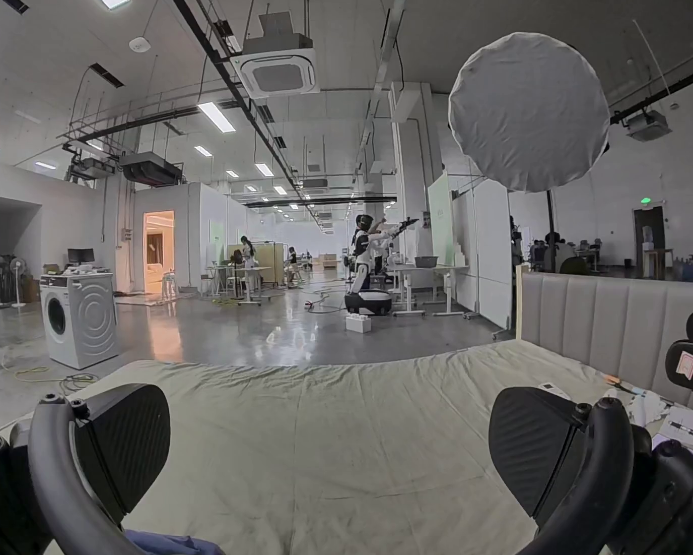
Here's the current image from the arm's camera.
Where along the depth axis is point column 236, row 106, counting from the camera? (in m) 4.198 meters
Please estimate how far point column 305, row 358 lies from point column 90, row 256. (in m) 6.658 meters
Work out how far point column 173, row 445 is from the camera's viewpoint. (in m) 0.590 meters
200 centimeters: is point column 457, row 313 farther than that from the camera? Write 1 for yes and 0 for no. 1
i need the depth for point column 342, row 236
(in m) 7.830 meters
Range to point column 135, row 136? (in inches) 225.7 inches
